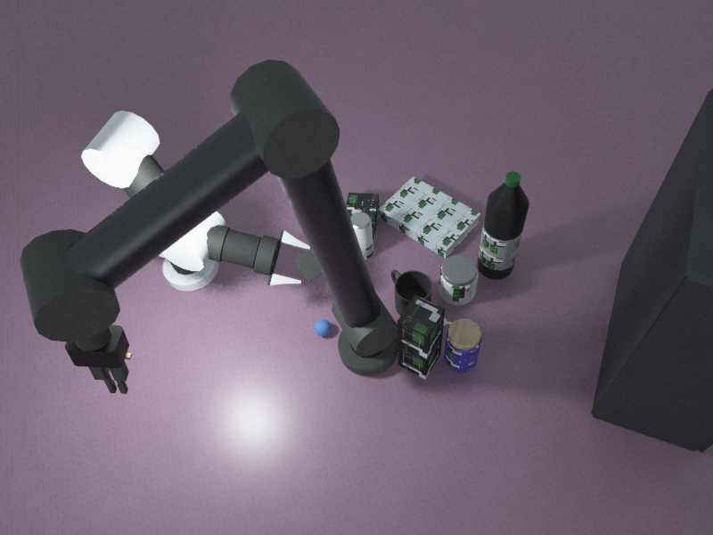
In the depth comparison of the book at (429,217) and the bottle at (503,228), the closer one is the bottle.
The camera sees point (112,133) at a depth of 1.13 metres.
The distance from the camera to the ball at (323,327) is 1.34 metres.
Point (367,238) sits 1.41 metres from the camera.
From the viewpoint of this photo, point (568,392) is 1.25 metres away.
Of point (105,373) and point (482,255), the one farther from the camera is point (482,255).
